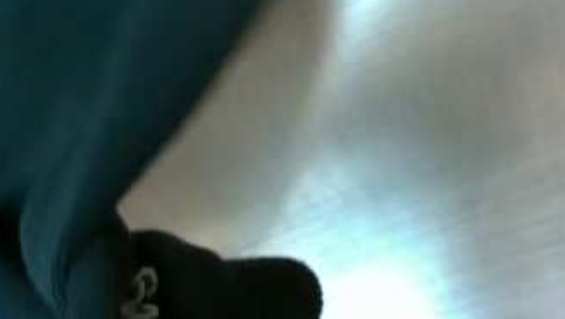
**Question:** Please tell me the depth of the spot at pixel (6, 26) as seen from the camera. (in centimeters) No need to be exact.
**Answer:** 24 centimetres.

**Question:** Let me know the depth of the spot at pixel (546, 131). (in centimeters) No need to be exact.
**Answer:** 23 centimetres.

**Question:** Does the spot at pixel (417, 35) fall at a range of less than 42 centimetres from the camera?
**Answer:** Yep.

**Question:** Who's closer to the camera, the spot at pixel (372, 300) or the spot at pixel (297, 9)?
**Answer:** The spot at pixel (297, 9).

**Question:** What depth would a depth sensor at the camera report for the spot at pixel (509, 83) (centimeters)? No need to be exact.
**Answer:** 22 centimetres.

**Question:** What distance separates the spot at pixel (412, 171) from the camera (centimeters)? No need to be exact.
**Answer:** 24 centimetres.

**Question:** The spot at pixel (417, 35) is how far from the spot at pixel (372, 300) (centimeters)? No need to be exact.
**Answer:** 12 centimetres.

